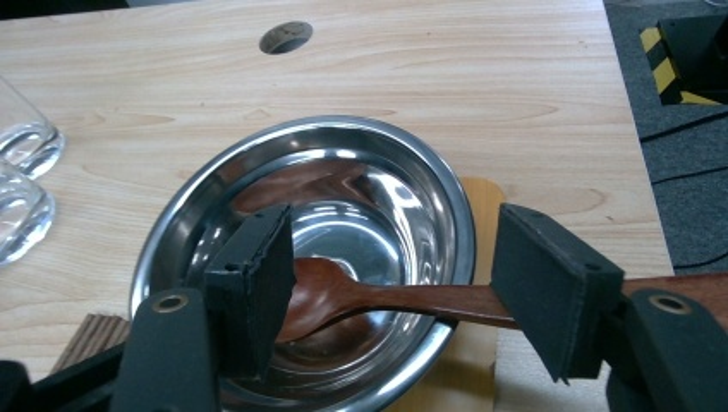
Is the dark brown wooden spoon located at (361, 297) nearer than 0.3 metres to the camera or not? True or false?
True.
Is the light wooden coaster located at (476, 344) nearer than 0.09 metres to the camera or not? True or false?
False.
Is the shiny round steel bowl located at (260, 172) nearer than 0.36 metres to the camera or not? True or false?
True.
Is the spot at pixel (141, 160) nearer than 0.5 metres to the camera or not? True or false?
True.
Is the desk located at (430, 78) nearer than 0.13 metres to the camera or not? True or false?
False.
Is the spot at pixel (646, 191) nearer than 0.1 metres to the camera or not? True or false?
False.
